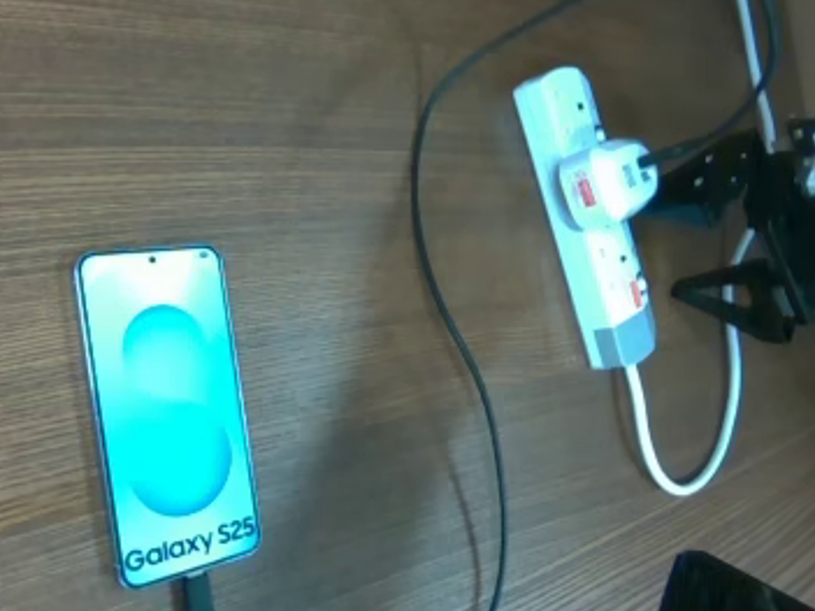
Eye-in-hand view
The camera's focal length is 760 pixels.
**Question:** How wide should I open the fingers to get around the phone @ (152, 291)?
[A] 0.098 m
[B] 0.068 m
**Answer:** B

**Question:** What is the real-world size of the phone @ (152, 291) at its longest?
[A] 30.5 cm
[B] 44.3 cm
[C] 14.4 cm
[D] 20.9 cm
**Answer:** C

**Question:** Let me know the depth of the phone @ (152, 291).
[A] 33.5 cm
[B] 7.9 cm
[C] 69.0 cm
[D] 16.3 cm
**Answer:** A

